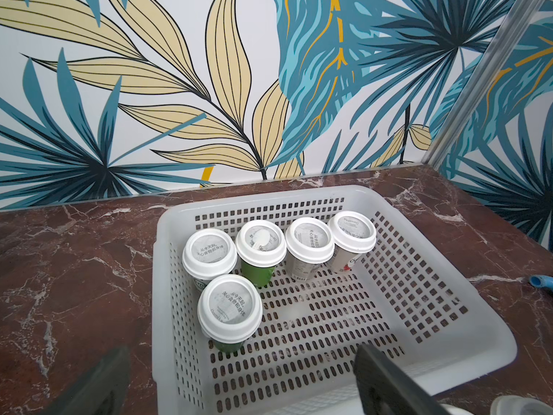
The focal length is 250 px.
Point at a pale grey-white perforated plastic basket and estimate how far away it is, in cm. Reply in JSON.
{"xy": [403, 304], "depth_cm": 34.7}
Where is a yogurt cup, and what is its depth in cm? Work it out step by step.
Location: (308, 234)
Endpoints: (287, 249), (334, 248)
Span in pixels = √((334 - 287)² + (249 - 248)²) = 47 px
Real span ≈ 6.2 cm
Depth = focal length · real span / span in pixels = 250 · 6.2 / 47 = 33.0 cm
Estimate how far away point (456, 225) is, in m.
0.528
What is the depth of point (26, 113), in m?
0.405
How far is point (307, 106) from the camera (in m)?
0.543
